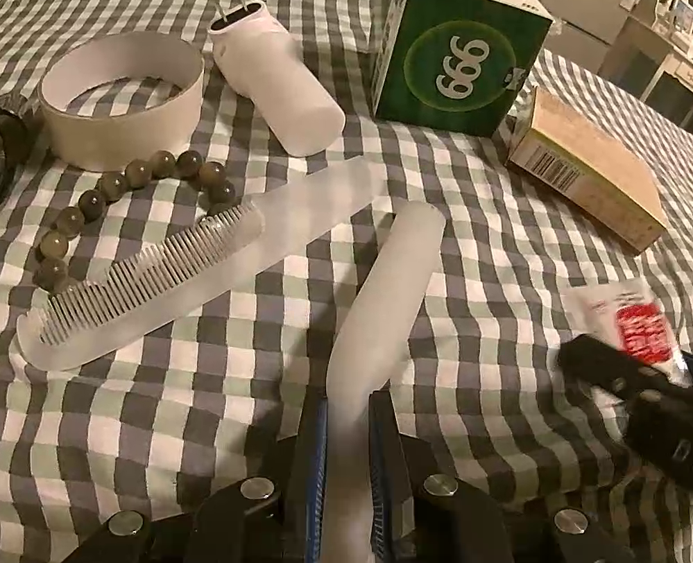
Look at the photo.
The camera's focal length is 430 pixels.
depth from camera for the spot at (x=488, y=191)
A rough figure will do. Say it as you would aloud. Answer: twenty-one centimetres
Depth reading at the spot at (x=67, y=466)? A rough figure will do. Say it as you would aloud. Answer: nine centimetres
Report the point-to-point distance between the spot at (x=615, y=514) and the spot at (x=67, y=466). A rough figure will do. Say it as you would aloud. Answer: nineteen centimetres
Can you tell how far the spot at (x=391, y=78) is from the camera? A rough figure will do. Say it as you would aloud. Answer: twenty centimetres
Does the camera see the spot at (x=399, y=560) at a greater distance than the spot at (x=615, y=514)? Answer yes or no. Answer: no
